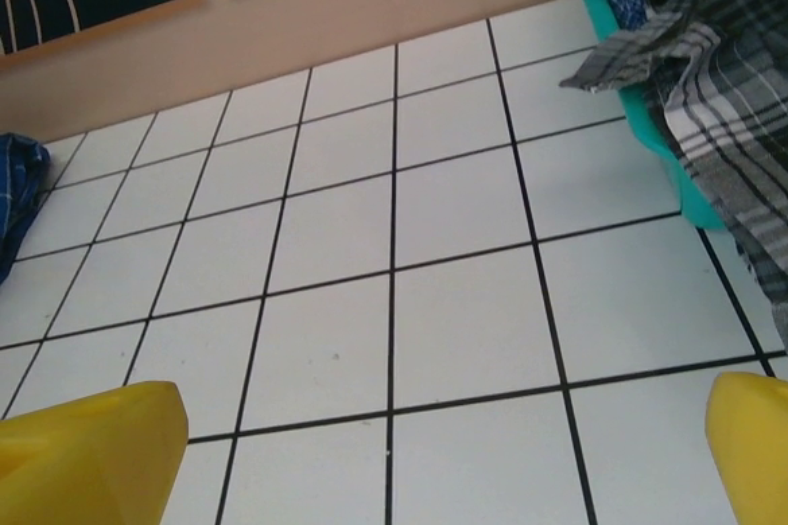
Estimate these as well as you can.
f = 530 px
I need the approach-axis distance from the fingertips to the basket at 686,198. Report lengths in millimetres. 209 millimetres
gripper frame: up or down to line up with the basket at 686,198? Down
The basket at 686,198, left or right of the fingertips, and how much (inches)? Right: 6 inches
